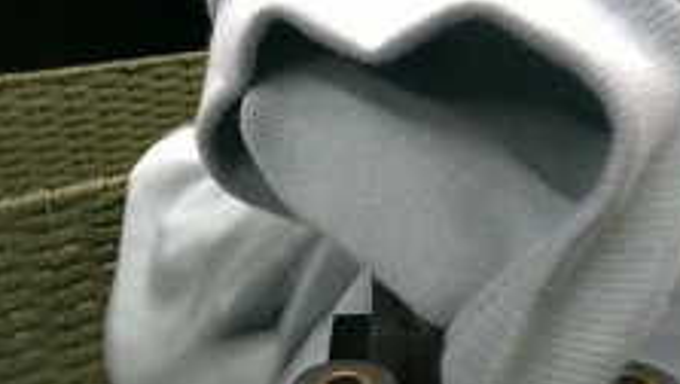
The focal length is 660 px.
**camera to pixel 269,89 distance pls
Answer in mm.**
87 millimeters

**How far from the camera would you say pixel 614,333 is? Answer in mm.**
67 millimeters

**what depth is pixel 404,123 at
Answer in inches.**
3.2 inches

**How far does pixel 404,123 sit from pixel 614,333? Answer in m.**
0.035 meters

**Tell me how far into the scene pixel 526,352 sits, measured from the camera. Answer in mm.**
69 millimeters

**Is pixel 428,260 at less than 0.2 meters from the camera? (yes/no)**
yes

